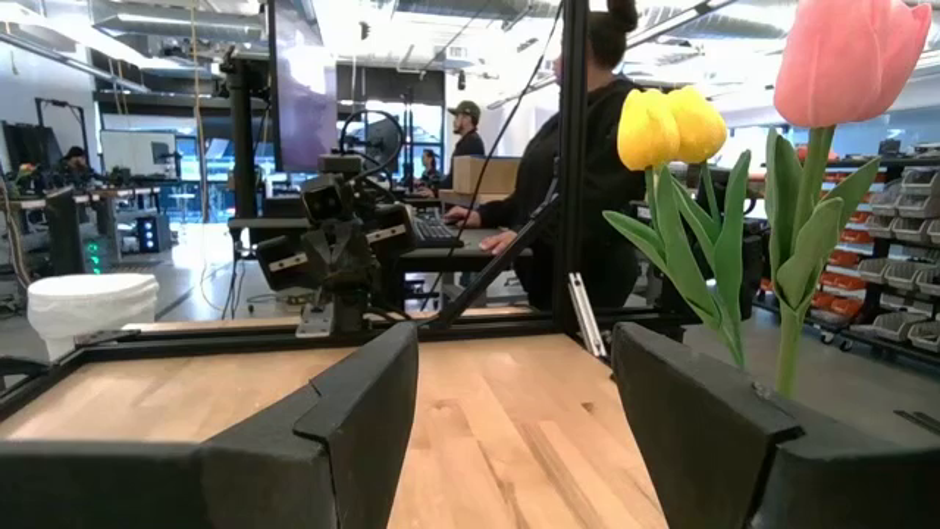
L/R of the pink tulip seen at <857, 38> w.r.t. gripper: Right
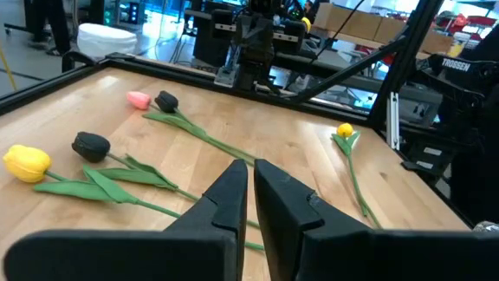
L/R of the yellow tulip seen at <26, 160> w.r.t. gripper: Left
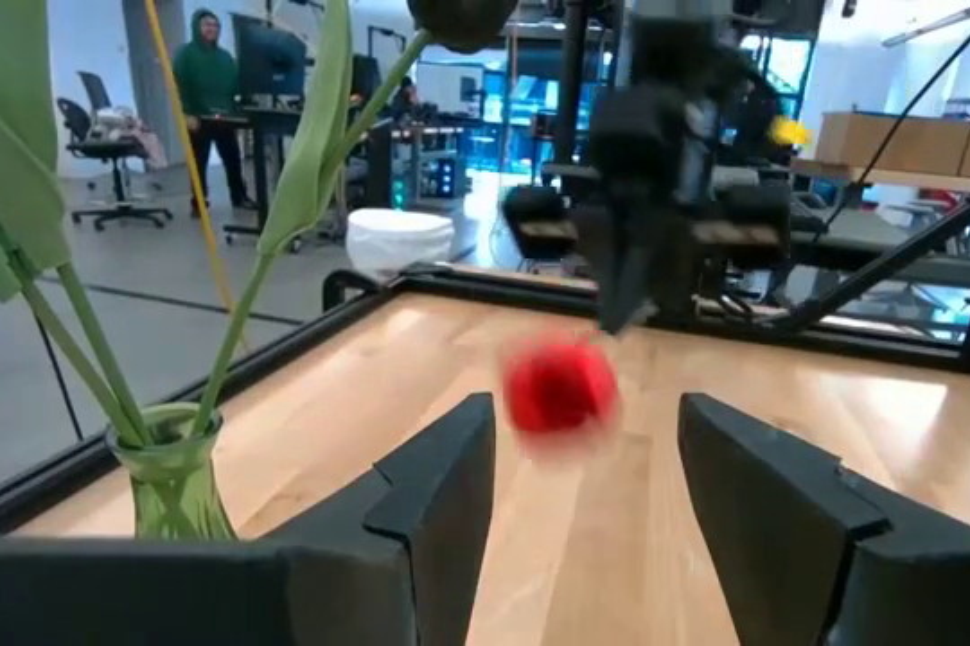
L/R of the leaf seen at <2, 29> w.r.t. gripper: Left
